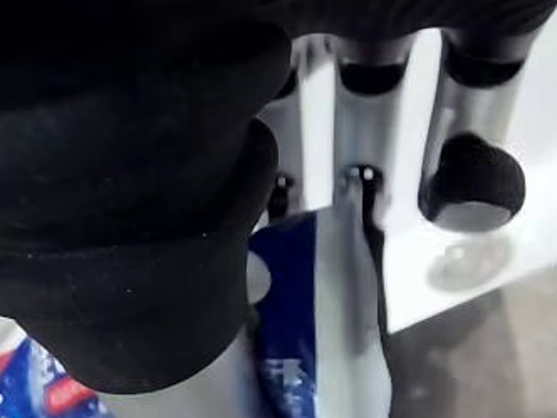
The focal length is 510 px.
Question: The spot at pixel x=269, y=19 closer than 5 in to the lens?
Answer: Yes.

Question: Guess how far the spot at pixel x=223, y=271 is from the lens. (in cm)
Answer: 6.7 cm.

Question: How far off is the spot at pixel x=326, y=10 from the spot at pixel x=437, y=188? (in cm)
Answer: 5.1 cm.

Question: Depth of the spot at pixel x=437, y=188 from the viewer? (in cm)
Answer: 11.2 cm.

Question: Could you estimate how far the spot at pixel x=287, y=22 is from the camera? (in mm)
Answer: 72 mm.

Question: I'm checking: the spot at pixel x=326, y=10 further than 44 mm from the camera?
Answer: Yes.

